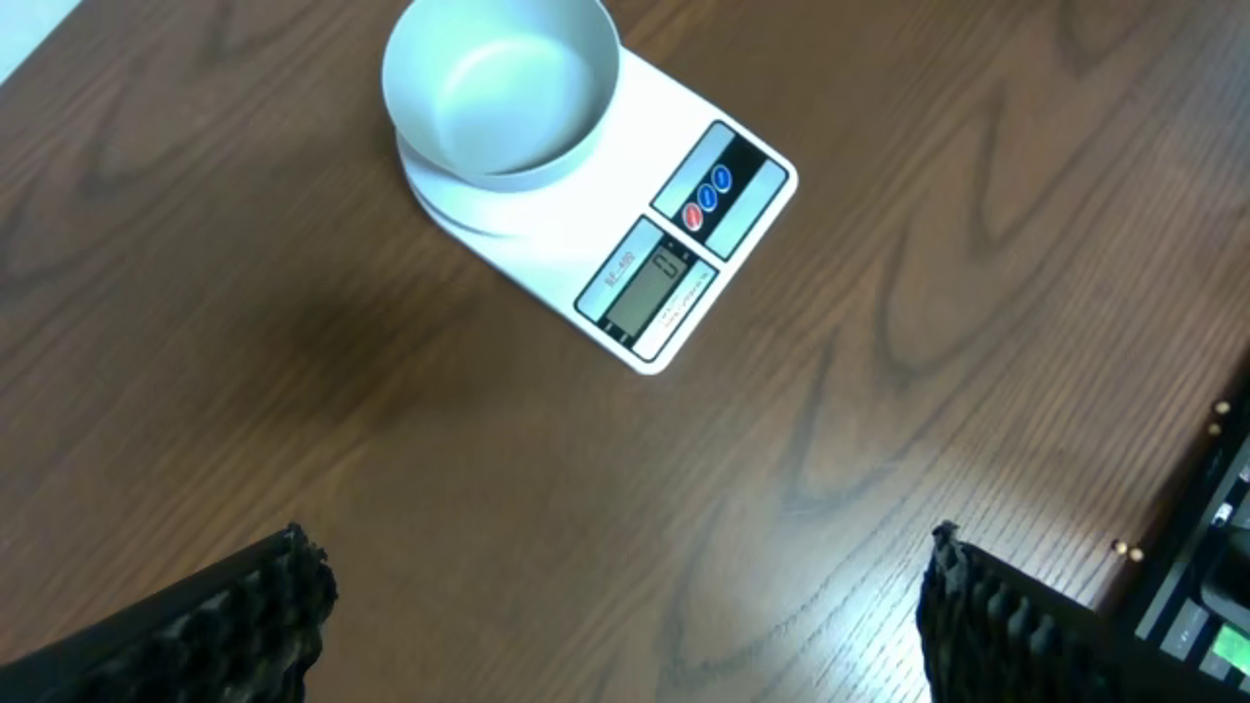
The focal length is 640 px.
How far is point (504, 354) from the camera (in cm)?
37.6
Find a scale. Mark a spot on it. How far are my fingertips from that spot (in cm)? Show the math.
Where the fingertips would meet: at (624, 576), depth ≈ 9.5 cm
Scale: at (627, 243), depth ≈ 36.2 cm
Forward = object depth - fingertip depth = 36.2 - 9.5 = 26.7 cm
Right of the fingertips ≈ -0.1 cm
Down from the fingertips ≈ -9.5 cm
Distance = √(forward² + right² + down²) = √(26.7² + (-0.1)² + (-9.5)²) = 28.3 cm
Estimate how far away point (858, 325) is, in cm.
37.3
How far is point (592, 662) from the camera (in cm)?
34.4
